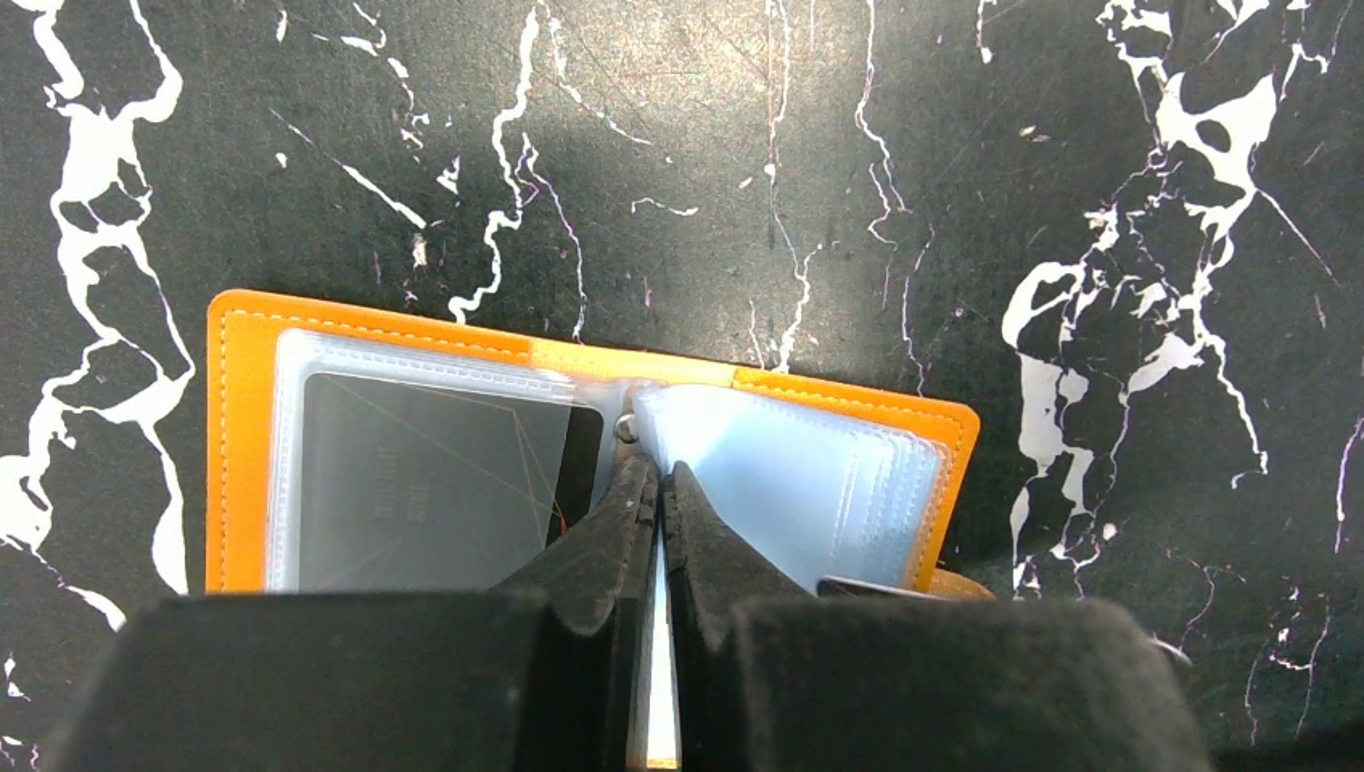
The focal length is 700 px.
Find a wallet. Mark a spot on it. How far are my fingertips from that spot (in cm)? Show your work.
Where the fingertips would meet: pixel (658, 475), depth ≈ 14.9 cm
Wallet: pixel (414, 435), depth ≈ 14.3 cm
Forward = object depth - fingertip depth = 14.3 - 14.9 = -0.6 cm
Right of the fingertips ≈ -5.0 cm
Down from the fingertips ≈ -0.9 cm
Distance = √(forward² + right² + down²) = √((-0.6)² + (-5.0)² + (-0.9)²) = 5.1 cm
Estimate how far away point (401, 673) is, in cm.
3.1
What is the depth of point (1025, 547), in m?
0.174
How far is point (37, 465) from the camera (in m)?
0.136
